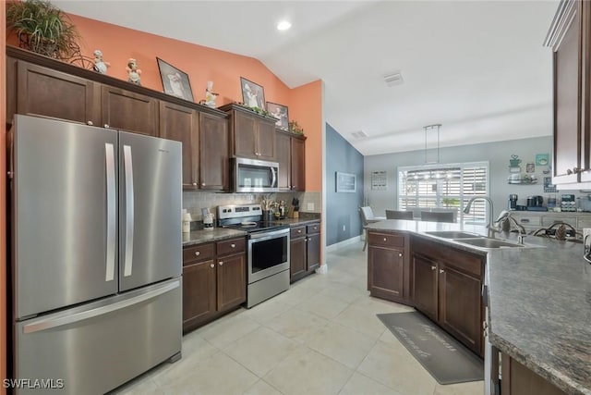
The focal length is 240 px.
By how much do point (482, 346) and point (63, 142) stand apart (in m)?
3.14

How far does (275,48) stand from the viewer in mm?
3402

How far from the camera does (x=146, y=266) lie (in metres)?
1.72

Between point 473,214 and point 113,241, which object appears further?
point 473,214

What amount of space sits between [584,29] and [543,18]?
214 cm

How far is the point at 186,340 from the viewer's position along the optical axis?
7.18 ft

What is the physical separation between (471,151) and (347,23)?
4.85 meters

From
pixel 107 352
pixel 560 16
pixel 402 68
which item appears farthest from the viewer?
pixel 402 68

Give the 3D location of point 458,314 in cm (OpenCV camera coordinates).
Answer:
(141, 102, 207)

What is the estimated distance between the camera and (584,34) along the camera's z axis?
3.47 ft

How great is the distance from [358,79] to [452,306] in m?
3.29

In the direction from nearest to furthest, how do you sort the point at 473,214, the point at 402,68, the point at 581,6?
the point at 581,6 → the point at 402,68 → the point at 473,214

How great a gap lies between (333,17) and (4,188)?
3.18 m

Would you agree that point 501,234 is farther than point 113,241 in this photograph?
Yes

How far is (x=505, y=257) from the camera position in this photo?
1.55 metres

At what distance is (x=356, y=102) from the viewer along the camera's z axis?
439cm

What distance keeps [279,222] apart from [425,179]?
4.73m

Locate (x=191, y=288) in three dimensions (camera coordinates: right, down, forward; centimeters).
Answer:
(-97, 85, 224)

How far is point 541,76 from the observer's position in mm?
3250

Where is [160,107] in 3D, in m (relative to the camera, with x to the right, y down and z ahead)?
(-1.34, -0.89, 2.36)

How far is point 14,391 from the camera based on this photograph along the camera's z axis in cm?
128

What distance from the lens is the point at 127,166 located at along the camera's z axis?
1.59 m

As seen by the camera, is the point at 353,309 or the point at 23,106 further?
the point at 353,309
